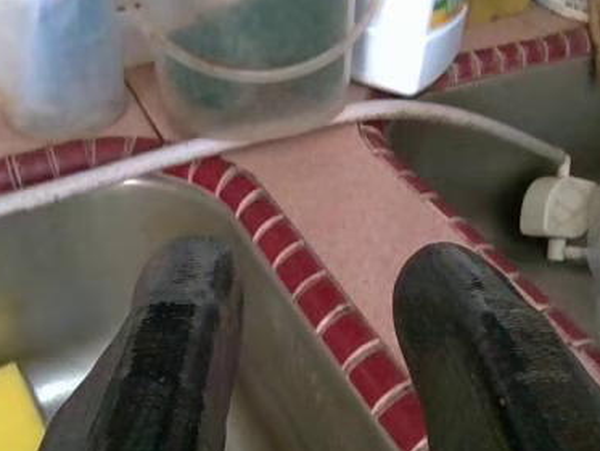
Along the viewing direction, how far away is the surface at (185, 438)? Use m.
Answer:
It's about 0.060 m away.
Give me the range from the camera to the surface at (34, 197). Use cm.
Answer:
That's 29.8 cm.
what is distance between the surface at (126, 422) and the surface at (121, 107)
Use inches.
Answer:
Looks like 11.6 in.
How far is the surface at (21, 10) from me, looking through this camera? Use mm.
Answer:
Estimated at 280 mm.
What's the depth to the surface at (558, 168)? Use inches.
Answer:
That's 19.9 in.
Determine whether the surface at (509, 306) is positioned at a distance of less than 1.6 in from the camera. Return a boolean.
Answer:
False
